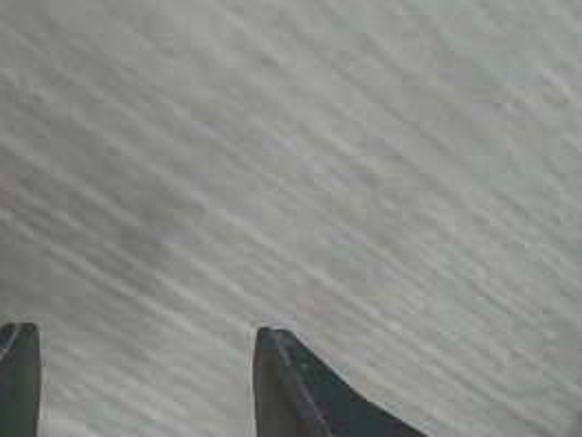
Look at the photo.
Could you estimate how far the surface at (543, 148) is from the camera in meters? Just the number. 0.235
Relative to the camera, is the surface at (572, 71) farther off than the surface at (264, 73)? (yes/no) Yes.
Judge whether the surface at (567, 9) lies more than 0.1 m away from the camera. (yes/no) Yes.
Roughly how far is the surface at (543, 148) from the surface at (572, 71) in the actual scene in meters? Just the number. 0.021
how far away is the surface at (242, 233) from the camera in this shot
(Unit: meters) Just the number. 0.199
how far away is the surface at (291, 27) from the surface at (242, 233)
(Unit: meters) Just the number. 0.048
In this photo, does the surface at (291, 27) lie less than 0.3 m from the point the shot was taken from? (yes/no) Yes.
